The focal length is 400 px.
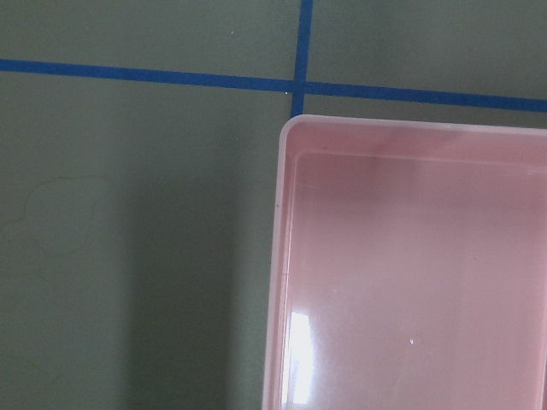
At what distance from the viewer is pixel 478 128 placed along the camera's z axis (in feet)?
0.746

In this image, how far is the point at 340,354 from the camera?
0.335 meters

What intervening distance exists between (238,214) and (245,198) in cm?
1.5

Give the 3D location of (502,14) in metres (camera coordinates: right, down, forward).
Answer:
(0.187, -0.155, 0.322)

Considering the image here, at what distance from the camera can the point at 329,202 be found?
0.330 meters

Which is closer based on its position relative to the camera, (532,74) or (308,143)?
(308,143)

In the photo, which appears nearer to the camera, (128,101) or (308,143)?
(308,143)

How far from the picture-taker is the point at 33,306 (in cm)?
34.9

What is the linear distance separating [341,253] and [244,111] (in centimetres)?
14.5

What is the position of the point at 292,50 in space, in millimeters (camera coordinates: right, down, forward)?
(15, -128, 331)

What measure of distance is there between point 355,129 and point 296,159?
9.3 centimetres

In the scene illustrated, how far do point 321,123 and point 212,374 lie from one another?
23.9 cm

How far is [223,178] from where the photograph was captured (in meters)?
0.337

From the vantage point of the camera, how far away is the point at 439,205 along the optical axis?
0.327 metres

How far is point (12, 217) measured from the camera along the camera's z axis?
1.136ft

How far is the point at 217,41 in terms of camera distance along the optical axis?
13.12 inches

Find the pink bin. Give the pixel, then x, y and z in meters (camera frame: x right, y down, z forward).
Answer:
(410, 273), at (0.114, 0.058, 0.330)
